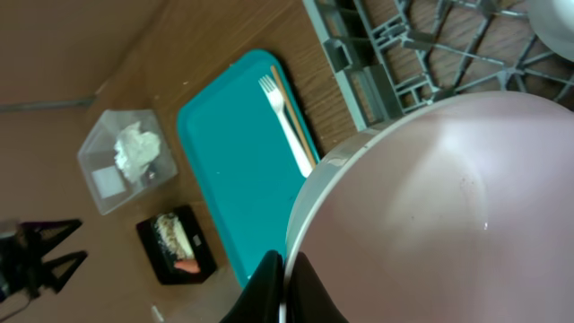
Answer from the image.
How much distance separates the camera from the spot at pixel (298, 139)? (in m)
0.415
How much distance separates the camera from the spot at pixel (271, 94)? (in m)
0.426
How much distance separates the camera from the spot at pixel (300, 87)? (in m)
0.402
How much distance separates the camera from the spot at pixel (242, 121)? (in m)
0.488
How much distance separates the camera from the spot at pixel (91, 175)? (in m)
0.789
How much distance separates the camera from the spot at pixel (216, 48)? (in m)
0.486
